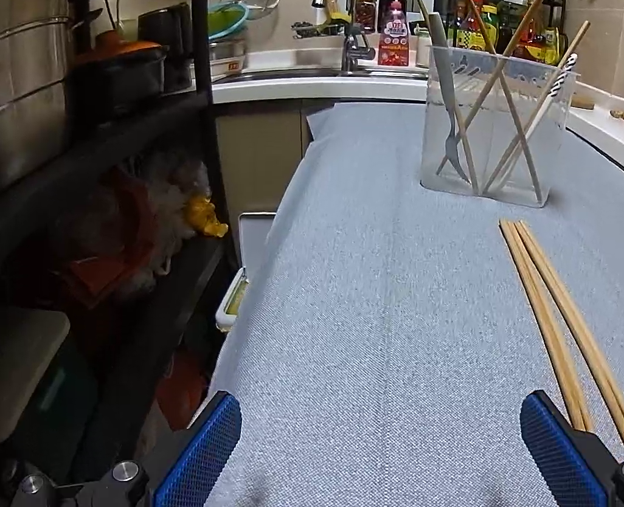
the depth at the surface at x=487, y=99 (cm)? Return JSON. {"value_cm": 31.3}
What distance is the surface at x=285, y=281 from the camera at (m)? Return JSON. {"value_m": 0.262}
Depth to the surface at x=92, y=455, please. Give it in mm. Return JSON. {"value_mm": 436}
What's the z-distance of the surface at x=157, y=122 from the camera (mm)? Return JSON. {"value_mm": 616}
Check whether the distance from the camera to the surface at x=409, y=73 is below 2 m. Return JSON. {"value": true}
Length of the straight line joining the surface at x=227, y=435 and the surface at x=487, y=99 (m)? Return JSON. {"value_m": 0.352}
